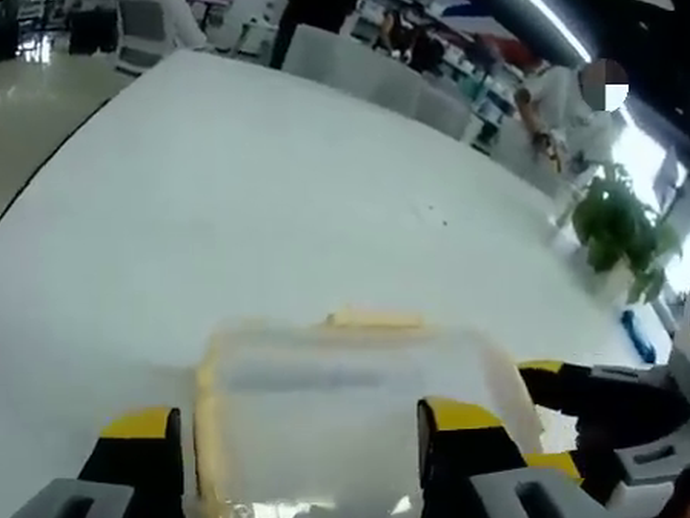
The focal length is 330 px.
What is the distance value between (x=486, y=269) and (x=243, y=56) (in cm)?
298.1

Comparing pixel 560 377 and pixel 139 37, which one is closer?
pixel 560 377

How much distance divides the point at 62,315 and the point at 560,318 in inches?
23.59

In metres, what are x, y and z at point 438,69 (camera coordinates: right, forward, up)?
(1.289, 3.588, 2.408)

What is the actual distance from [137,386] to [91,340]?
1.66 inches

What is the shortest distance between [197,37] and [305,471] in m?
1.903

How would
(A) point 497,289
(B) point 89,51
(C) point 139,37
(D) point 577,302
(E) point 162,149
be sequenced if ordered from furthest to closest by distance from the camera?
(B) point 89,51 → (C) point 139,37 → (D) point 577,302 → (A) point 497,289 → (E) point 162,149

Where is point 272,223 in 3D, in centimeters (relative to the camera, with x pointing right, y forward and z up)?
(-6.6, 29.5, 3.3)

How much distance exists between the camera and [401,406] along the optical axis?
192mm

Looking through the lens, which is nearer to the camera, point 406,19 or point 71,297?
point 71,297

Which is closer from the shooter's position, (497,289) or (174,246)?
(174,246)

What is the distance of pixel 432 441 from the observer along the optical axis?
0.278 feet

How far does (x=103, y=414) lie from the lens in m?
0.123

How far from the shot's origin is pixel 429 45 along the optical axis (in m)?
3.300

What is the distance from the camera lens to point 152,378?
0.152m

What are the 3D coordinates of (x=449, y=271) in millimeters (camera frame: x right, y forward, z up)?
(124, 372, -14)

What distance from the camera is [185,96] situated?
43.9cm

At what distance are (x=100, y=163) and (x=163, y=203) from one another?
0.318 feet

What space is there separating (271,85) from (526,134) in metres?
1.182

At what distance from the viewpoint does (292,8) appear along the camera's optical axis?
1.609 metres

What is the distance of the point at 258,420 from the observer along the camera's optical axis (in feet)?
0.498

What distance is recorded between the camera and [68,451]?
97 mm

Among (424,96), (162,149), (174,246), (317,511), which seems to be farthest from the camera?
(424,96)
